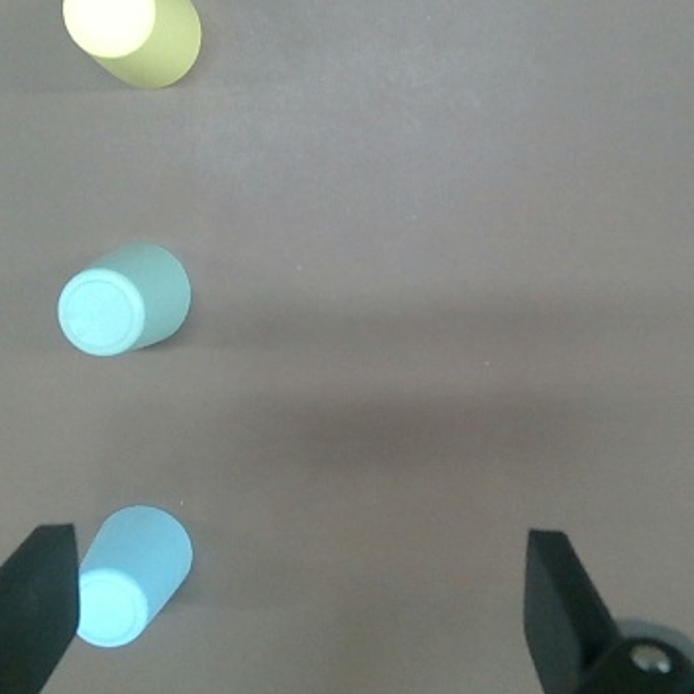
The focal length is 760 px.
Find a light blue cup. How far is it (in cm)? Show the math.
Location: (126, 301)
Opposite edges: (108, 254), (139, 347)
Size in the image = sqrt((139 - 108)^2 + (347 - 254)^2) = 98 px
True size ≈ 6.7 cm
Distance = focal length * true size / size in the image = 760 * 6.7 / 98 = 52.0 cm
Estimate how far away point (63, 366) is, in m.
0.572
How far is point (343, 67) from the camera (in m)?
0.540
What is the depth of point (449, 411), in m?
0.569
